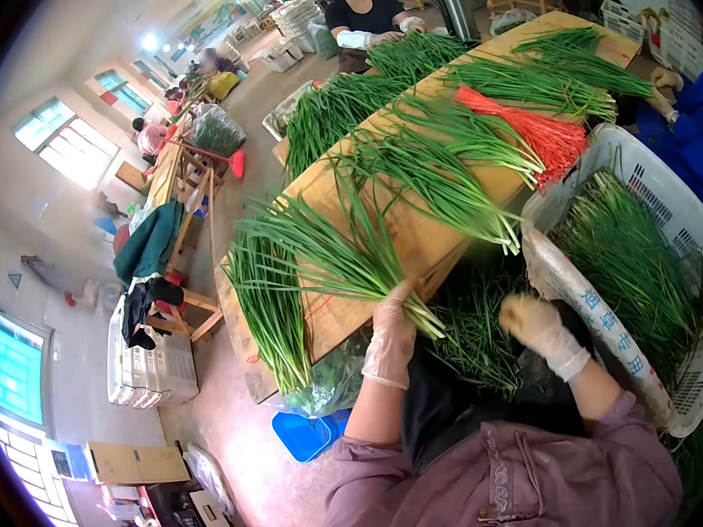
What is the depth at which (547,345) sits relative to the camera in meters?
0.301

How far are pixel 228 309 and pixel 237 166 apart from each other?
172.5 cm

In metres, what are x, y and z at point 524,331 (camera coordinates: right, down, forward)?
(0.259, 0.105, 0.338)

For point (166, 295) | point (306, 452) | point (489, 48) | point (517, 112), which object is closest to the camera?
point (517, 112)

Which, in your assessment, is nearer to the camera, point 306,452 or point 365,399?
point 365,399

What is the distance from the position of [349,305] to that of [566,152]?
521mm

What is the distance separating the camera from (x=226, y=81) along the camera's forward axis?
3.404 metres

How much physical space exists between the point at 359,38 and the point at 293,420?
1814 mm

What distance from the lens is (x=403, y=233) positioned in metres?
0.506

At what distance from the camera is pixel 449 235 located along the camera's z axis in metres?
0.460

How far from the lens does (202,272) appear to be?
68.76 inches

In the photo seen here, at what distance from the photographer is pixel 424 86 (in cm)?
62.8

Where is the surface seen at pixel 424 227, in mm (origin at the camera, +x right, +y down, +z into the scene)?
(136, -68, 488)

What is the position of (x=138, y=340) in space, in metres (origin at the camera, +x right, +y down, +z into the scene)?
(-1.140, 0.416, 1.061)

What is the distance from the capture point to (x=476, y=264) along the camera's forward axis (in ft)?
2.534

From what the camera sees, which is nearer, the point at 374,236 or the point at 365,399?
the point at 365,399

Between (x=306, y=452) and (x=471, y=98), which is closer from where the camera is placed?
(x=471, y=98)

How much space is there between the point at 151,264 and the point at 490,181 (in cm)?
144.7

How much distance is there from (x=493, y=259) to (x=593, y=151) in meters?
0.442

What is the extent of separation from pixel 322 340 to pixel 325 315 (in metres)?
0.050

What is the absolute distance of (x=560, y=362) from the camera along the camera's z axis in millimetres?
280

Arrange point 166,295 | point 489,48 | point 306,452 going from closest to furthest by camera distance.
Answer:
point 489,48, point 306,452, point 166,295

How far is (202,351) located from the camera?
157.7cm
